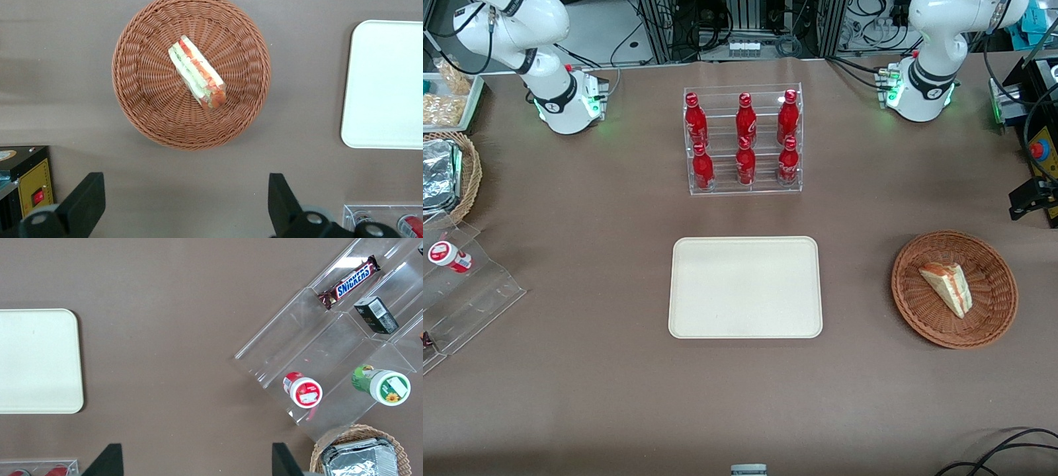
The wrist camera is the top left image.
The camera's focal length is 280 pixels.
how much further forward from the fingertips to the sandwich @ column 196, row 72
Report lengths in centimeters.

About 30.6 cm.

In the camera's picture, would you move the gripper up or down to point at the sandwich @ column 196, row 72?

Needs to go up.

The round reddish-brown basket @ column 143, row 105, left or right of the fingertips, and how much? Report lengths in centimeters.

Probably 11.8 cm to the left.

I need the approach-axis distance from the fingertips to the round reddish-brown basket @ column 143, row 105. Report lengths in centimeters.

Still 39.1 cm.

